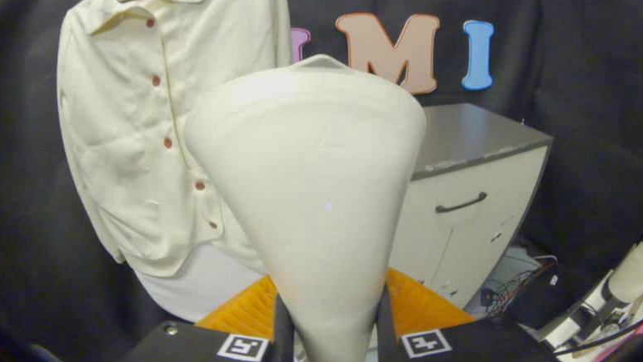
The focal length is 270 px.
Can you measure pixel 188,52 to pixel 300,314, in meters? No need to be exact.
about 0.36m

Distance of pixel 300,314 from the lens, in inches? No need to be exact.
about 4in

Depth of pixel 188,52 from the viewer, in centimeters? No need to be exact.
about 29cm

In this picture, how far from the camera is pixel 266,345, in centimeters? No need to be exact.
about 8cm

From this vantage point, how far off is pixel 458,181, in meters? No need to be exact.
about 0.37m

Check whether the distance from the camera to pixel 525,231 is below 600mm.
nope

